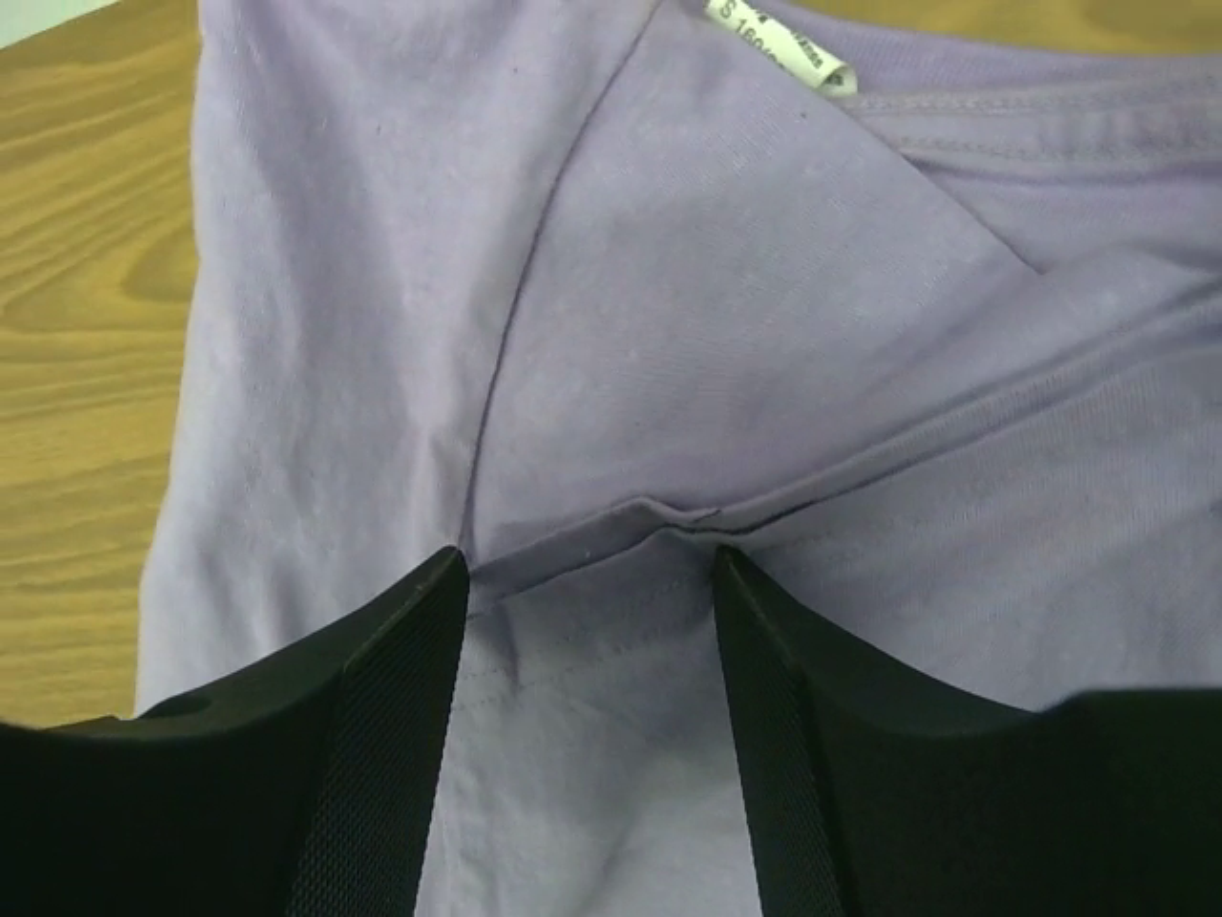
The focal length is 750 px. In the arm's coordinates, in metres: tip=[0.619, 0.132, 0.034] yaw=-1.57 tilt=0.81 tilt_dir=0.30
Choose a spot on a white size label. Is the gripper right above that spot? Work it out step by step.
White size label: at (770, 37)
Going straight down, the gripper lands at: (595, 555)
Offset right in the image ≈ 0.034 m
Offset up in the image ≈ 0.098 m
Image right, in the arm's axes = (cos(yaw), sin(yaw)) = (cos(-1.57), sin(-1.57)) = (0.001, -1.000)
Image up, in the arm's axes = (-sin(yaw), cos(yaw)) = (1.000, 0.001)
Move = offset right * image right + offset up * image up = 0.034 * (0.001, -1.000) + 0.098 * (1.000, 0.001) = (0.098, -0.034) m
Goal = tip + move = (0.619, 0.132) + (0.098, -0.034) = (0.717, 0.098) m
Distance to move = sqrt(0.098^2 + (-0.034)^2) = 0.104 m
Lined up (within 0.02 m)? 0.104 >= 0.02, so no
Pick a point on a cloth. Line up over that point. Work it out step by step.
Cloth: at (575, 300)
Going straight down, the gripper lands at: (595, 555)
Offset right in the image ≈ -0.005 m
Offset up in the image ≈ 0.052 m
Image right, in the arm's axes = (cos(yaw), sin(yaw)) = (cos(-1.57), sin(-1.57)) = (0.001, -1.000)
Image up, in the arm's axes = (-sin(yaw), cos(yaw)) = (1.000, 0.001)
Move = offset right * image right + offset up * image up = -0.005 * (0.001, -1.000) + 0.052 * (1.000, 0.001) = (0.052, 0.005) m
Goal = tip + move = (0.619, 0.132) + (0.052, 0.005) = (0.671, 0.137) m
Distance to move = sqrt(0.052^2 + 0.005^2) = 0.052 m
Lined up to begin with (within 0.02 m)? 0.052 >= 0.02, so no
